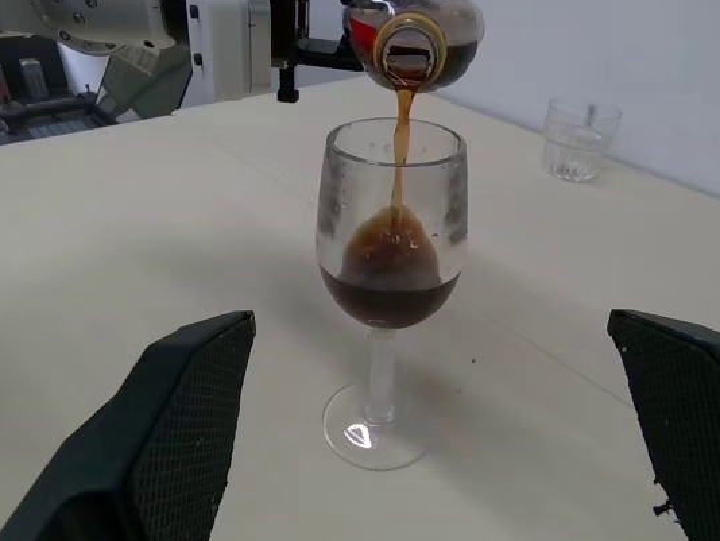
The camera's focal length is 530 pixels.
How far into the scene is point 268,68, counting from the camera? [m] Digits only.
0.254
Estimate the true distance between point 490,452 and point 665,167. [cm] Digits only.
49.2
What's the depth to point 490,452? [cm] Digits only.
30.8
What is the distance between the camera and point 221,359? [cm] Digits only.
8.4
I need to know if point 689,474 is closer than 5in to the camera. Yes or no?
Yes.
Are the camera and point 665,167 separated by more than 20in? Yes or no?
Yes.
